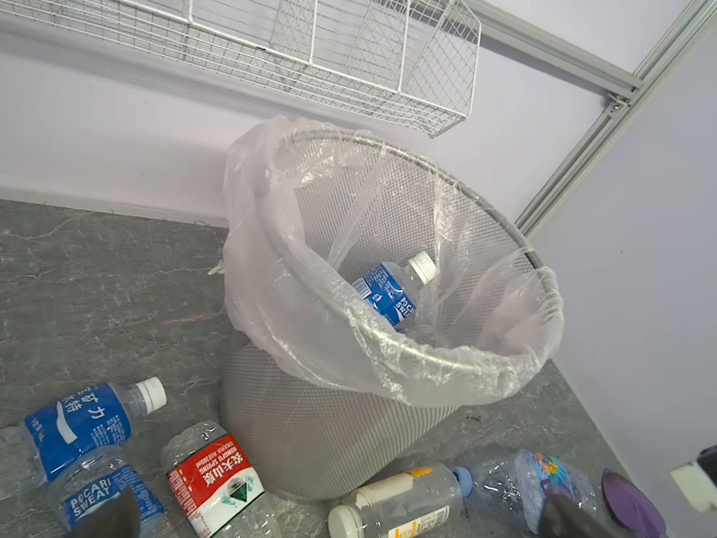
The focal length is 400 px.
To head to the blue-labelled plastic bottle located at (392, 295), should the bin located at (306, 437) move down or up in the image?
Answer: up
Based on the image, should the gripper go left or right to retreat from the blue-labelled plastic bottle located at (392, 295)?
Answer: left
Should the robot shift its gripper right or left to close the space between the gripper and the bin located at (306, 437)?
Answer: left
